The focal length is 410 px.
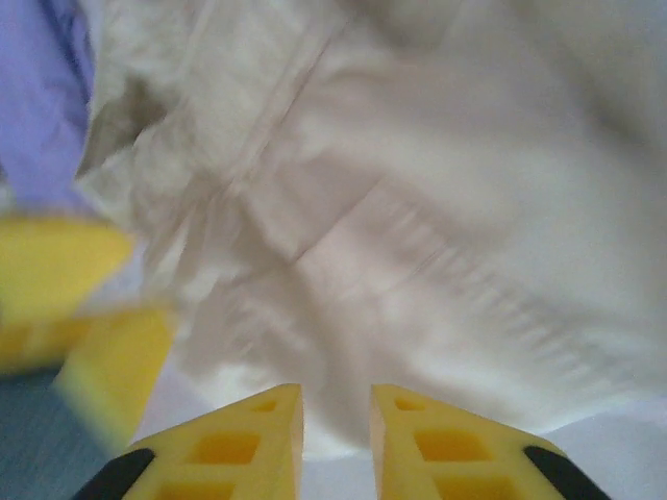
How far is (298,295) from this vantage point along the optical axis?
0.205 metres

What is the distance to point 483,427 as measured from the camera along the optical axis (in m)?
0.069

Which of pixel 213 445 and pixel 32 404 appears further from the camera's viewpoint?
pixel 32 404

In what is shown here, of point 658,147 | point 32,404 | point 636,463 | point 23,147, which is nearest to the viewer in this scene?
point 32,404

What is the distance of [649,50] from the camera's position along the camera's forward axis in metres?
0.127

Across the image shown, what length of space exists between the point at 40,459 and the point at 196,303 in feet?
0.397

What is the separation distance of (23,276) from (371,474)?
8.68 inches

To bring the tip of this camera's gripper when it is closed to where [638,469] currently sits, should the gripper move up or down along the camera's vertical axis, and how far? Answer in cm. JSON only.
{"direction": "down", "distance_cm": 5.2}

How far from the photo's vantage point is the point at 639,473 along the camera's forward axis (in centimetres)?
16.3

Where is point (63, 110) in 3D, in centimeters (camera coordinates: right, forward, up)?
(-22.3, 34.0, 11.8)

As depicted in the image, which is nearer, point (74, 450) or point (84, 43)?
point (74, 450)

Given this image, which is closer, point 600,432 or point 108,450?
point 108,450

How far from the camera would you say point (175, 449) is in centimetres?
6.4

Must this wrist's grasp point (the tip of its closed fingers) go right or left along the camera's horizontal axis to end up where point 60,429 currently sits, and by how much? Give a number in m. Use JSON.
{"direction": "left", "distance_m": 0.066}

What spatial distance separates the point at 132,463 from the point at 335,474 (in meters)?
0.255

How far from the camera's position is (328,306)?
203 millimetres

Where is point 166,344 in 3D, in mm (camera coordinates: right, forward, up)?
(-51, 129, -29)

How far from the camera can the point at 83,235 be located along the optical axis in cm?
16.8

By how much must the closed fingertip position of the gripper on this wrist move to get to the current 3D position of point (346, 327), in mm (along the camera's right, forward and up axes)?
(7, 107, -2)

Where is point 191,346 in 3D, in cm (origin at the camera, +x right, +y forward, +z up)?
(-7.4, 22.1, -5.1)

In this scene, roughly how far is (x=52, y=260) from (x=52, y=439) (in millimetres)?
89

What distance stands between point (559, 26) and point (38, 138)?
0.439 metres

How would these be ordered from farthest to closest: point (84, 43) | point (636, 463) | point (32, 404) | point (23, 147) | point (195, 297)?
point (23, 147) → point (84, 43) → point (195, 297) → point (636, 463) → point (32, 404)

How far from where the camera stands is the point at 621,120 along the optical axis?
13.6 cm

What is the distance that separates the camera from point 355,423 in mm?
195

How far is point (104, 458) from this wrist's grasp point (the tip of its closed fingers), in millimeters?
67
